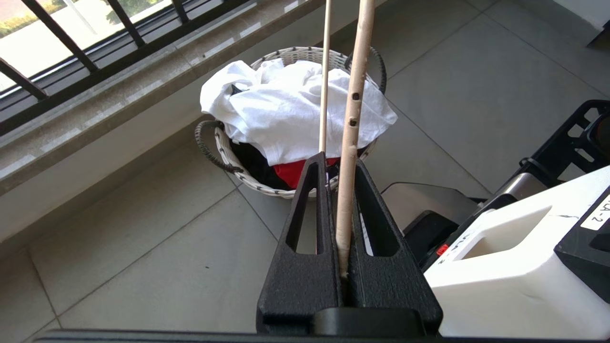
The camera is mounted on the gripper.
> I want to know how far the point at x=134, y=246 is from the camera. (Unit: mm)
942 mm.
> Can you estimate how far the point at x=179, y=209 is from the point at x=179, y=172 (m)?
0.129 m.
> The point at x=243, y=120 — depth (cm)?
65.6 cm.
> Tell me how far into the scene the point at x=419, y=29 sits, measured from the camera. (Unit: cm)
124.4 cm.
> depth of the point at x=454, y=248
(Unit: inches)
17.5 in.
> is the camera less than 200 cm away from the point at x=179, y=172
Yes.
